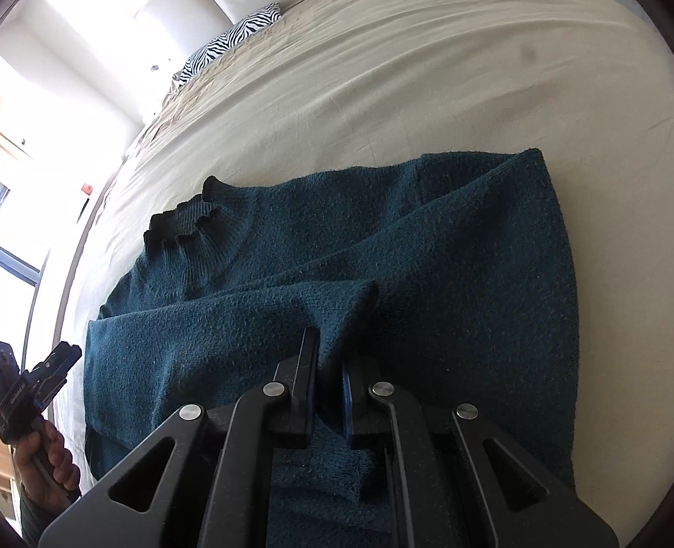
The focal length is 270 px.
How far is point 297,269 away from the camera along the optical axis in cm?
15.4

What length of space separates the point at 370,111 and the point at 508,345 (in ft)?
0.614

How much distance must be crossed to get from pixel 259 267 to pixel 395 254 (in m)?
0.089

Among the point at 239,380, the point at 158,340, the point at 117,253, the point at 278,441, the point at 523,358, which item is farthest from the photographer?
the point at 117,253

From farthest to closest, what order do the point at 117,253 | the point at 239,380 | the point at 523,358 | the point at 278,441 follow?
the point at 117,253
the point at 239,380
the point at 523,358
the point at 278,441

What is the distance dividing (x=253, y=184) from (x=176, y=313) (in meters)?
0.121

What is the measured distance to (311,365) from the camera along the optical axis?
0.306 ft

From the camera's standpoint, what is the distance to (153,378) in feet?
0.562

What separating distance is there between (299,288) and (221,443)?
0.084 metres

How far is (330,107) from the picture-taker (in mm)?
213

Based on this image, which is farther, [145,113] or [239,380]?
[145,113]

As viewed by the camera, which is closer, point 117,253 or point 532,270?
point 532,270

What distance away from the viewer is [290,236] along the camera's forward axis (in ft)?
0.552

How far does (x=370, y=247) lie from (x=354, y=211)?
29 mm

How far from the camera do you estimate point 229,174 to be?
9.55 inches

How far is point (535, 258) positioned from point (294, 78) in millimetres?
343

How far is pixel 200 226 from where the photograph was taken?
8.44 inches

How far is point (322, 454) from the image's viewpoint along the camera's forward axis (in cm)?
10.7

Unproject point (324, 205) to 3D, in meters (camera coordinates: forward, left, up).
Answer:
(0.164, 0.008, 0.042)

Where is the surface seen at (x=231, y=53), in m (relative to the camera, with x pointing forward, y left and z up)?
(0.796, 0.428, 0.900)

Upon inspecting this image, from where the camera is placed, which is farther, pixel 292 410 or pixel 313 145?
pixel 313 145

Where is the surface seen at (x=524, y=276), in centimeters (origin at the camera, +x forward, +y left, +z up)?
(9.9, -8.1, -0.1)

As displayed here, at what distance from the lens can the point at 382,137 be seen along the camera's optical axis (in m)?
0.170
